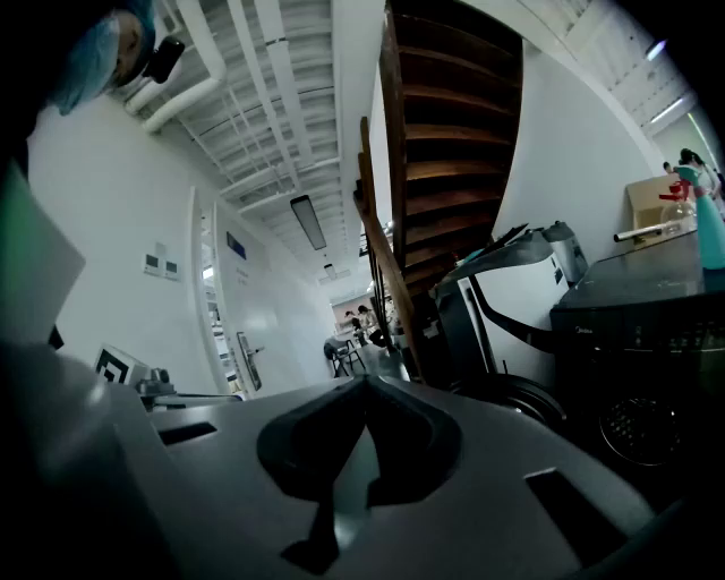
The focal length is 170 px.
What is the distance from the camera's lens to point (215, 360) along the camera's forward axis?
0.659m

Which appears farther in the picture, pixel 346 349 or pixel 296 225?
pixel 346 349

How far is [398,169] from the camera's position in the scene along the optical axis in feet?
3.328

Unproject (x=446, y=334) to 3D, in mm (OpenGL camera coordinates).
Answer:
(508, -260, -1001)

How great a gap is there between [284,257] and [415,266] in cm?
199.3

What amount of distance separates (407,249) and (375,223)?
44.2 cm

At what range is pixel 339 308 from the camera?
4131mm

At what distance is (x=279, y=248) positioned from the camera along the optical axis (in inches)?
95.74

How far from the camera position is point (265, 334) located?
119.7 cm

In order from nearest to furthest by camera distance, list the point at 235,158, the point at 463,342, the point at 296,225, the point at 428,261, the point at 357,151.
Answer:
1. the point at 463,342
2. the point at 235,158
3. the point at 357,151
4. the point at 428,261
5. the point at 296,225

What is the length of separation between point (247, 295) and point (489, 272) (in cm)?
144.7

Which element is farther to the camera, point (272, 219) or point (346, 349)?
point (346, 349)

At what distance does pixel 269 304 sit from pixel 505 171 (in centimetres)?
261.6

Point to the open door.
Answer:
(523,397)

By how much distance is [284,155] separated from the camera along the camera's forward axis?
1044mm

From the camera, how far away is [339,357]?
9.871 feet

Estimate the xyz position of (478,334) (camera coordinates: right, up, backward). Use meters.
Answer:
(0.559, -0.205, -0.749)

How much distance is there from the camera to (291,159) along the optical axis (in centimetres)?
110.2
